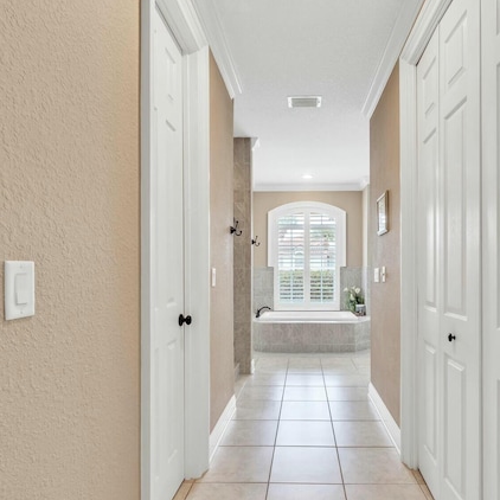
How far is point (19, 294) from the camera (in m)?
0.810
